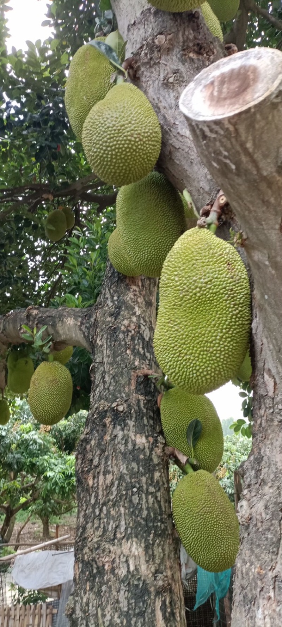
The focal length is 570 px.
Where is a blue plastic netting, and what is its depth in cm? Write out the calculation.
Pixel: (212, 586)
Endpoints: (196, 609), (228, 568)
Apparent size = √((228 - 196)² + (609 - 568)²) = 52 px
Real size ≈ 36.6 cm
Distance from the camera = focal length × real size / apparent size = 570 × 36.6 / 52 = 401.2 cm
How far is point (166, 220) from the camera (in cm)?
208.0
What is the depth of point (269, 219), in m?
1.54
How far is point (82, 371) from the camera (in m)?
3.40
